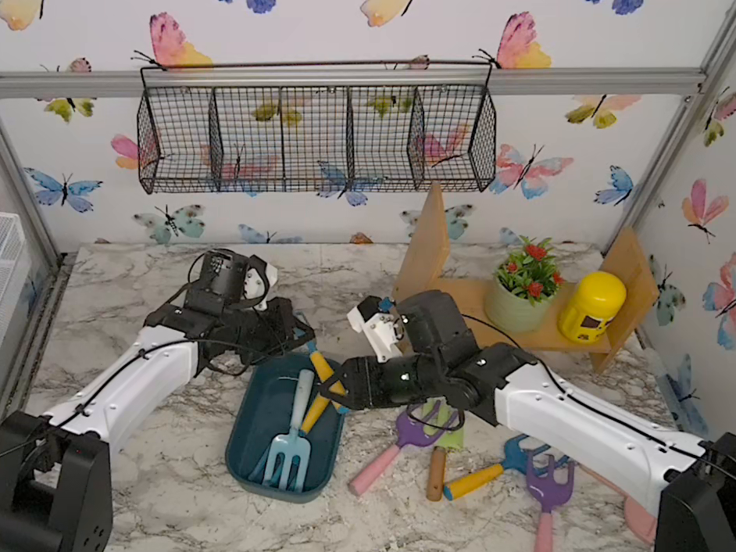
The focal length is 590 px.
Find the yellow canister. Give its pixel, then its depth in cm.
(598, 297), 92.1 cm
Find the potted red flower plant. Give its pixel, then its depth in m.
(532, 259), 0.901 m
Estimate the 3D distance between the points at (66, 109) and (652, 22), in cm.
95.3
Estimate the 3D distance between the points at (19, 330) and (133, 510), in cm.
49.7
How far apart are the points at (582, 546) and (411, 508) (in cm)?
25.0
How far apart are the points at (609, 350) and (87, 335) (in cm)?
93.3
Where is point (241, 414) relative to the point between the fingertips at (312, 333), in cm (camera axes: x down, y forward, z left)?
12.9, 4.8, 11.1
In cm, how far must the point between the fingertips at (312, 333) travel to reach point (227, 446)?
21.5
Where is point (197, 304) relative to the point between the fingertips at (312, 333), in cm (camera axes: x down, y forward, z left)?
-4.0, -16.7, 14.0
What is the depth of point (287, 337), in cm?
76.6
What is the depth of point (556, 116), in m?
1.04
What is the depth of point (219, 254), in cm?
71.1
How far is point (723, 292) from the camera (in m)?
0.94
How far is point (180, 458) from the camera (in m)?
0.95
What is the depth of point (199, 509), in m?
0.90
